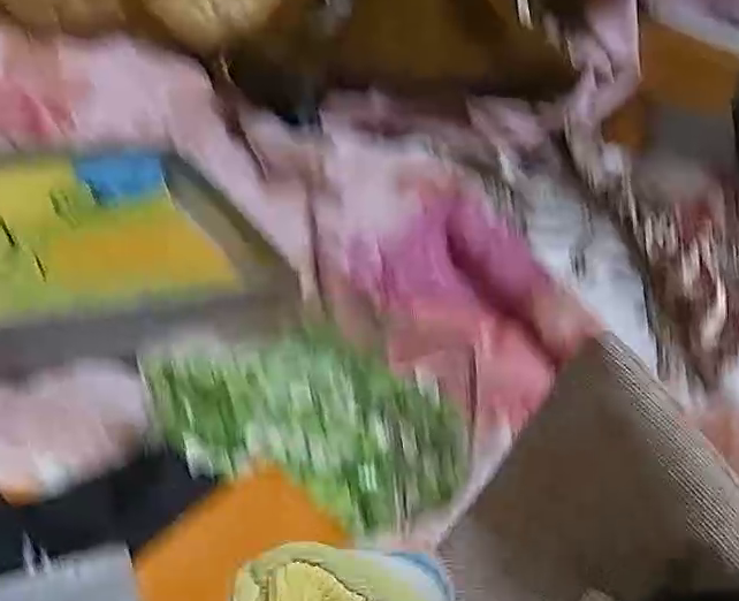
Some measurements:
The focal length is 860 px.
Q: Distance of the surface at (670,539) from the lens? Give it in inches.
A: 7.0 in
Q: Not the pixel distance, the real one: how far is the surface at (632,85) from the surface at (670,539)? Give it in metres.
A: 0.558 m
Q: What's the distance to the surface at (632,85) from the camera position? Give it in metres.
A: 0.666 m
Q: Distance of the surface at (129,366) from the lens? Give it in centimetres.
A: 41.8 cm
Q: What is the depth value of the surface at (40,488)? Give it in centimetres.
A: 26.9 cm
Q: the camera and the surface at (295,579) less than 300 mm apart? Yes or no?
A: yes
